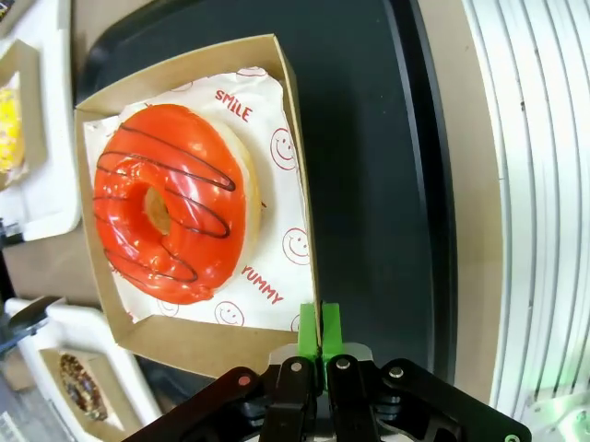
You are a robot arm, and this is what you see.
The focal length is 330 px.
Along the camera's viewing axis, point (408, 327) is 201 mm out.
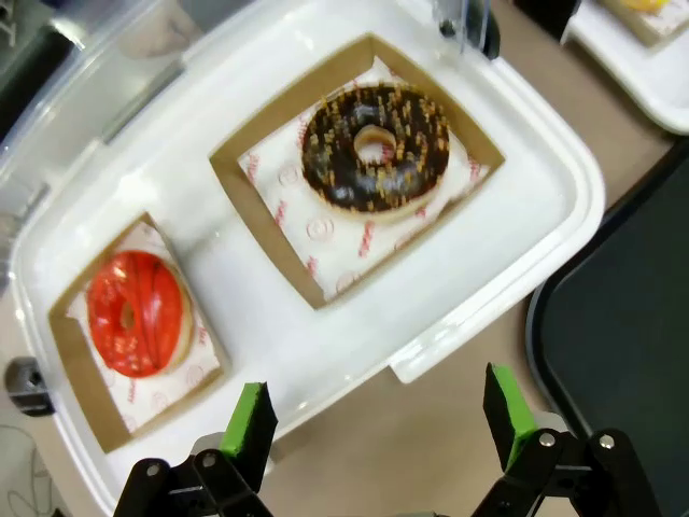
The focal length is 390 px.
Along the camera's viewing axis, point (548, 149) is 219 mm out.
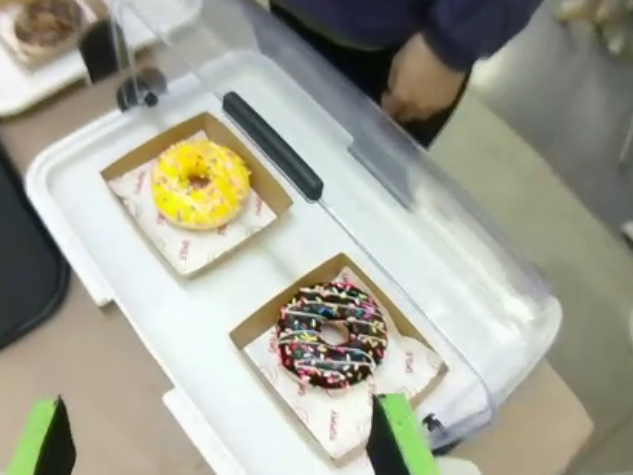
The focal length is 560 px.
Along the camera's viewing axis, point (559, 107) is 1831 mm out.
